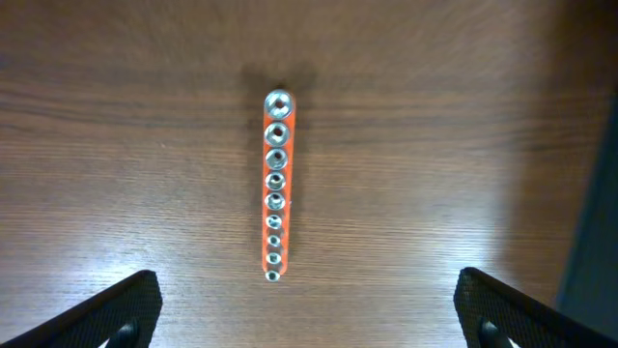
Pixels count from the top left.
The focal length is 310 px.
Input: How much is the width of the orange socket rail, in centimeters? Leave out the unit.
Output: 1.7
